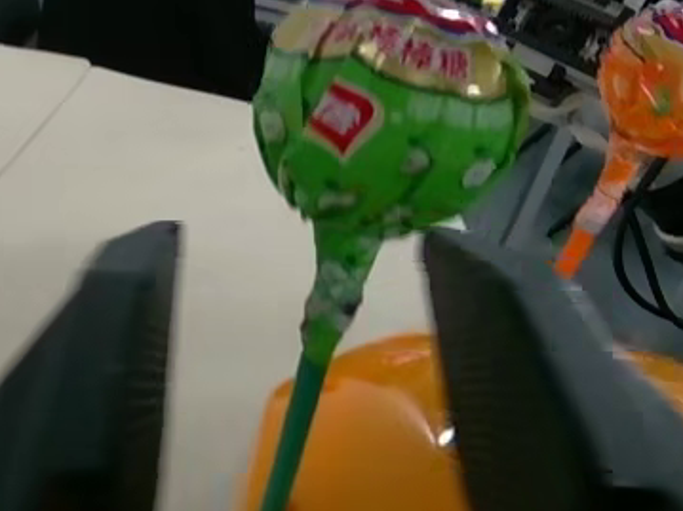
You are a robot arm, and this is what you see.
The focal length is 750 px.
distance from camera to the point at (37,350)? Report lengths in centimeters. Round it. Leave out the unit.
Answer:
7
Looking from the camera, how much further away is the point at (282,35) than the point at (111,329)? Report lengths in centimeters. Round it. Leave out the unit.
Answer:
6
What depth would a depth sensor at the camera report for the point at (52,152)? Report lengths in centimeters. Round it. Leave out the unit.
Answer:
59
